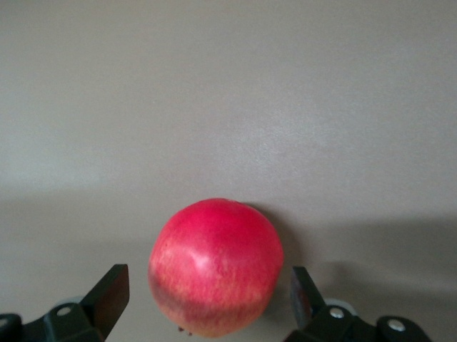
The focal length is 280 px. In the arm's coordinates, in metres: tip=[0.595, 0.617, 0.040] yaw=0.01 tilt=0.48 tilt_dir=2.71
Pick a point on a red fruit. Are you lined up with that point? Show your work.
Red fruit: pixel (216, 259)
Spot straight below the gripper: (212, 272)
Offset right in the picture: about 0.015 m
Offset up in the picture: about 0.014 m
Picture right, in the arm's axes = (cos(yaw), sin(yaw)) = (cos(0.01), sin(0.01)) = (1.000, 0.010)
Picture up, in the arm's axes = (-sin(yaw), cos(yaw)) = (-0.010, 1.000)
Move = offset right * picture right + offset up * picture up = 0.015 * (1.000, 0.010) + 0.014 * (-0.010, 1.000) = (0.015, 0.014) m
Target = tip + move = (0.595, 0.617) + (0.015, 0.014) = (0.610, 0.631) m
Distance to move = sqrt(0.015^2 + 0.014^2) = 0.021 m
Lined up (within 0.02 m)? 0.021 >= 0.02, so no
